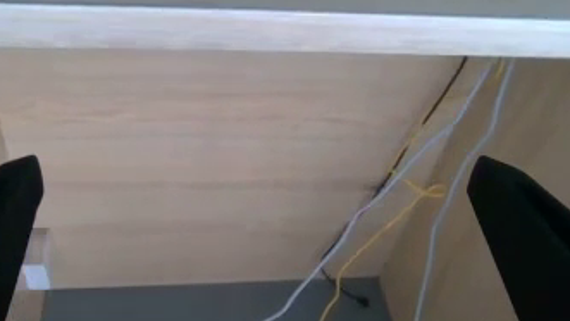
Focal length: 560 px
1. In this image, which is closer: the point at (562, 116) or the point at (92, 294)?
The point at (562, 116).
2. What's the distance to the point at (427, 194) from the camera position? [inches]
Approximately 41.8 in.
3. What distance is the point at (545, 133) from the camera at? [inches]
Approximately 31.4 in.
4. Give the depth of the point at (193, 228) relative to the camera. [inches]
Approximately 41.8 in.
5. Verify: the point at (303, 239) has smaller depth from the camera than the point at (302, 104).
No.
6. How far does the point at (303, 239) sit from the point at (92, 294)? [inches]
Approximately 17.7 in.
